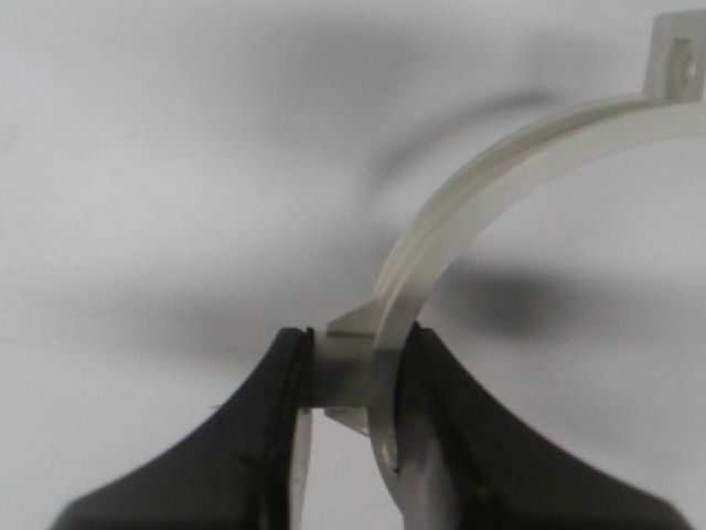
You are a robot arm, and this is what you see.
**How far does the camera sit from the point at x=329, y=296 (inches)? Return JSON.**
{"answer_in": 6.8}

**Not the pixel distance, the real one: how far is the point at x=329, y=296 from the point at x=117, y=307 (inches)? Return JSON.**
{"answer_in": 2.6}

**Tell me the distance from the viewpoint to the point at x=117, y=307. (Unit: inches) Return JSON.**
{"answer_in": 6.6}

